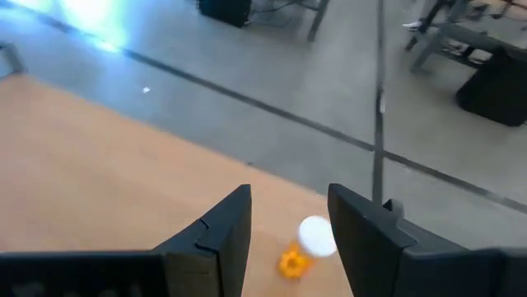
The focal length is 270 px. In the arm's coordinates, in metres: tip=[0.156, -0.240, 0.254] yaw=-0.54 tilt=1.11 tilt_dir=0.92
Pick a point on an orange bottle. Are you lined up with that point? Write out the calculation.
Orange bottle: at (301, 247)
Going straight down, the gripper lands at: (246, 284)
Offset right in the image ~ 0.026 m
Offset up in the image ~ 0.007 m
Image right, in the arm's axes = (cos(yaw), sin(yaw)) = (cos(-0.54), sin(-0.54)) = (0.858, -0.514)
Image up, in the arm's axes = (-sin(yaw), cos(yaw)) = (0.514, 0.858)
Move = offset right * image right + offset up * image up = 0.026 * (0.858, -0.514) + 0.007 * (0.514, 0.858) = (0.026, -0.007) m
Goal = tip + move = (0.156, -0.240) + (0.026, -0.007) = (0.182, -0.247) m
Length of the move = sqrt(0.026**2 + (-0.007)**2) = 0.027 m
Lined up (within 0.02 m)? 0.027 >= 0.02, so no
